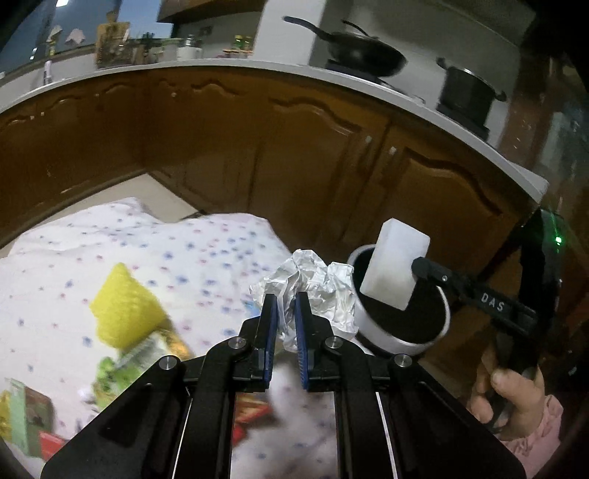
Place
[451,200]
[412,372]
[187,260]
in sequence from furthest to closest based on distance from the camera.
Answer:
[451,200], [187,260], [412,372]

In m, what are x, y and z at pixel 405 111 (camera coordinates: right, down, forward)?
(0.307, -0.331, 0.447)

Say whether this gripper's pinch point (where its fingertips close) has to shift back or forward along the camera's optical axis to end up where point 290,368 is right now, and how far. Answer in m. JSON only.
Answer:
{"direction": "forward", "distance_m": 0.091}

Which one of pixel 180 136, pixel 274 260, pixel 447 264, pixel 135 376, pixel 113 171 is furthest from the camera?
pixel 113 171

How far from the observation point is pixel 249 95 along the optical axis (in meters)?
0.669

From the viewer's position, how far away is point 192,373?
6.6cm

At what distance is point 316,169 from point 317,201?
0.350 feet

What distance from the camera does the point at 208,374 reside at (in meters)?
0.062

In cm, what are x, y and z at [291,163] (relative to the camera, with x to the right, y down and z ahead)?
(2.5, -25.8, 71.6)

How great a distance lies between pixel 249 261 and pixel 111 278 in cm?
19.6

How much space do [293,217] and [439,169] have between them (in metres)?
0.517

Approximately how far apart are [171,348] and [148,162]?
4.899 ft

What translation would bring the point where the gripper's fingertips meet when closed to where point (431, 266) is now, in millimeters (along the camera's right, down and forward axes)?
(137, -12, 48)

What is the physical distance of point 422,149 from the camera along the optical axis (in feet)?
1.544

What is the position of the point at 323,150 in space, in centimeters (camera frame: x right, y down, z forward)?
(11.8, -27.5, 63.2)

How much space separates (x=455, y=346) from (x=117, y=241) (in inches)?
42.24

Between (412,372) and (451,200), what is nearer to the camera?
(412,372)

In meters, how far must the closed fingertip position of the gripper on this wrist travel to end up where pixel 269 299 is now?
0.018

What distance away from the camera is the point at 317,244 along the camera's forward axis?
0.812 meters

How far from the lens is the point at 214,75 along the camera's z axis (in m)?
0.694

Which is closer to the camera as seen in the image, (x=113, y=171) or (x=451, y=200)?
(x=451, y=200)

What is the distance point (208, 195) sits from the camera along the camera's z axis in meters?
1.045

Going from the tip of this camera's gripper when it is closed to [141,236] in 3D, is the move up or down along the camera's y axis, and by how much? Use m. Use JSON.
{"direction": "up", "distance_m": 0.045}

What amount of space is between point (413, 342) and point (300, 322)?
0.238m

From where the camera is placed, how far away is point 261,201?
2.845ft

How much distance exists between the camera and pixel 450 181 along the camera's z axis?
0.462 metres

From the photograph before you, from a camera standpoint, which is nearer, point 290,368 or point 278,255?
point 290,368
